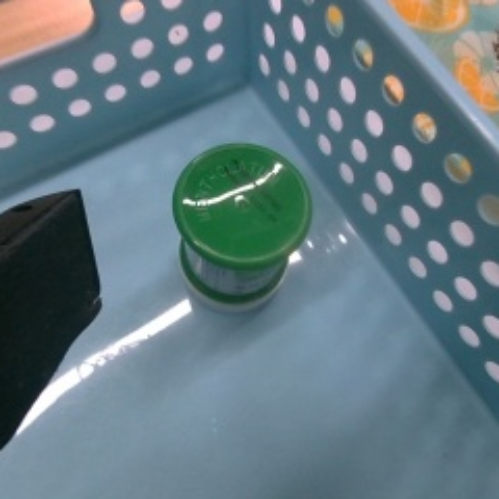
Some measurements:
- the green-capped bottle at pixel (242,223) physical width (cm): 3.7
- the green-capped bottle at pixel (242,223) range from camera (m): 0.127
